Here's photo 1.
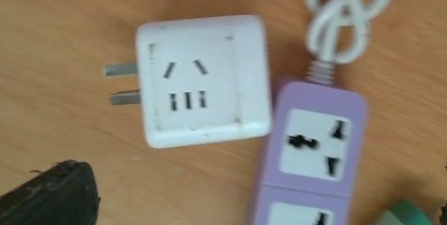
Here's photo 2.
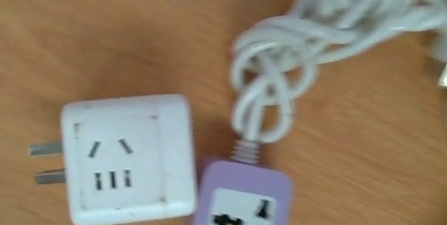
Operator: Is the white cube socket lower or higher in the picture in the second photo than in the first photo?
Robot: Lower
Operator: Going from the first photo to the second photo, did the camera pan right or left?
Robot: Right
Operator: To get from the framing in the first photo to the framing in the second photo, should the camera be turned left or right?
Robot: Right
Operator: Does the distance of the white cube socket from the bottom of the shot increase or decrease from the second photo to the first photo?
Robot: Increase
